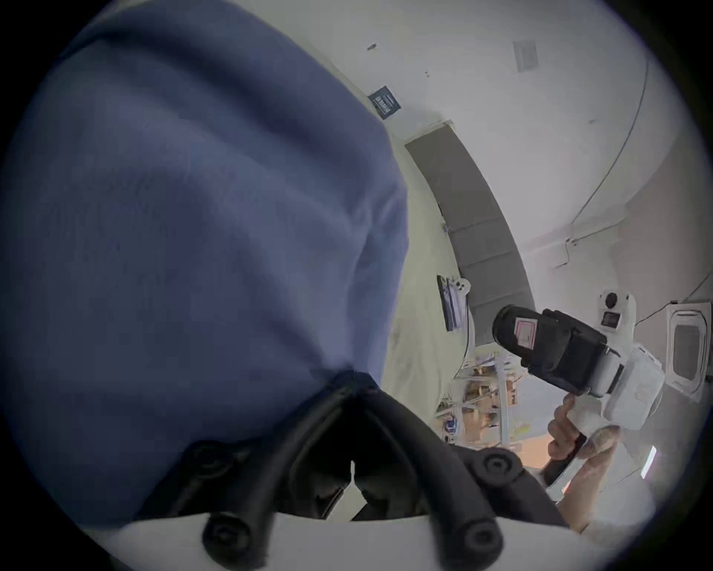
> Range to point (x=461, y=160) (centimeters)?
82.8
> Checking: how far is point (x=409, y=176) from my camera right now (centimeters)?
61.4
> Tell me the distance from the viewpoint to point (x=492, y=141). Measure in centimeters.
106.7
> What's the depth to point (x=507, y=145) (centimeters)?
108.7
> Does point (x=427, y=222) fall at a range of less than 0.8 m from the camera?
Yes
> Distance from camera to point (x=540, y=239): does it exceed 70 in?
Yes
